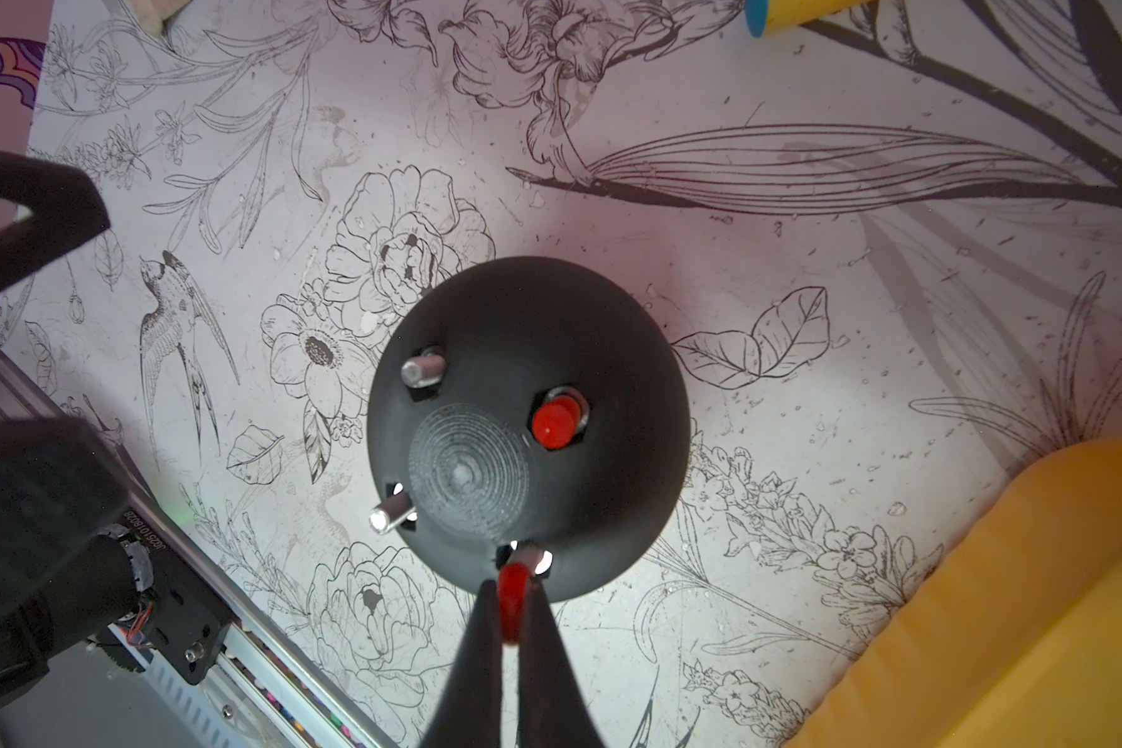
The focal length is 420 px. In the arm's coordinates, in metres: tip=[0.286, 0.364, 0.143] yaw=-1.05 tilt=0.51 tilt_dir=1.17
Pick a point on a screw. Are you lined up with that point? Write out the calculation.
Screw: at (528, 556)
Where the gripper would land: (529, 570)
Gap right in the image ≈ 0.000 m
Gap up in the image ≈ 0.004 m
Image right, in the arm's axes = (cos(yaw), sin(yaw)) = (cos(-1.05), sin(-1.05)) = (0.498, -0.867)
Image up, in the arm's axes = (-sin(yaw), cos(yaw)) = (0.867, 0.498)
Move = gap right × image right + gap up × image up = 0.000 × (0.498, -0.867) + 0.004 × (0.867, 0.498) = (0.003, 0.002) m
Goal = tip + move = (0.286, 0.364) + (0.003, 0.002) = (0.289, 0.366) m
Length of the move = √(0.003² + 0.002²) = 0.004 m
Lined up (within 0.02 m)? 0.004 < 0.02, so yes
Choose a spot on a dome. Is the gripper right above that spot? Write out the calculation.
Dome: at (602, 321)
Where the gripper would land: (529, 570)
Gap right in the image ≈ 0.015 m
Gap up in the image ≈ 0.061 m
Image right, in the arm's axes = (cos(yaw), sin(yaw)) = (cos(-1.05), sin(-1.05)) = (0.498, -0.867)
Image up, in the arm's axes = (-sin(yaw), cos(yaw)) = (0.867, 0.498)
Move = gap right × image right + gap up × image up = 0.015 × (0.498, -0.867) + 0.061 × (0.867, 0.498) = (0.060, 0.017) m
Goal = tip + move = (0.286, 0.364) + (0.060, 0.017) = (0.346, 0.381) m
Length of the move = √(0.060² + 0.017²) = 0.062 m
Lined up (within 0.02 m)? 0.062 ≥ 0.02, so no
